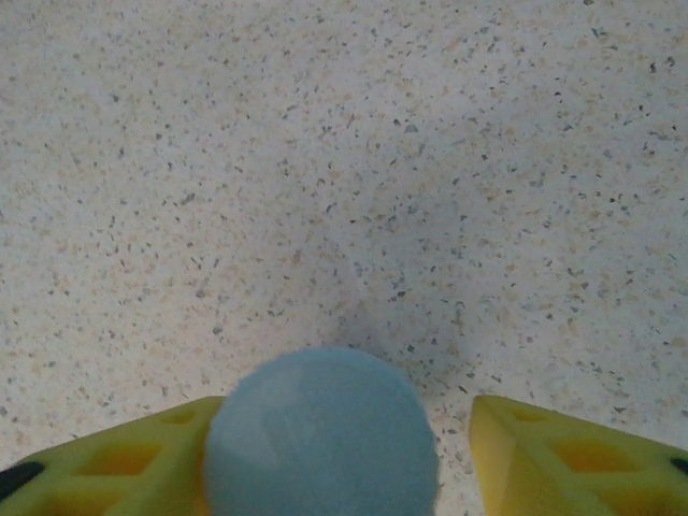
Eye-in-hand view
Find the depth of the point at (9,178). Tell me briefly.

Looks like 211 mm.

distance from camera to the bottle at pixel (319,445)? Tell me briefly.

Looks like 72 mm.

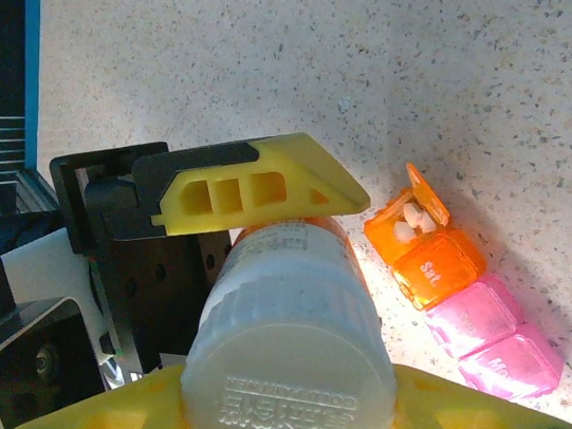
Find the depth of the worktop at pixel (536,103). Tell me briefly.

Looks like 190 mm.

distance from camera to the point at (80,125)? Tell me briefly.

Looks like 490 mm.

